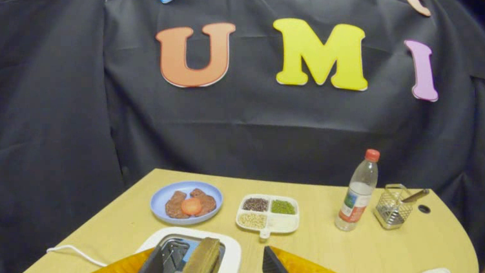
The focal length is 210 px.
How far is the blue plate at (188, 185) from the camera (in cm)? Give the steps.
Actual span: about 20.3 cm
Edges: (150, 203), (221, 203)
Apparent span = 221 - 150 = 71 px
Depth = focal length * actual span / apparent span = 210 * 20.3 / 71 = 60.0 cm
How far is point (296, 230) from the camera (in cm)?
46.0
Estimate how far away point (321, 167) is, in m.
0.759
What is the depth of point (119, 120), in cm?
84.7
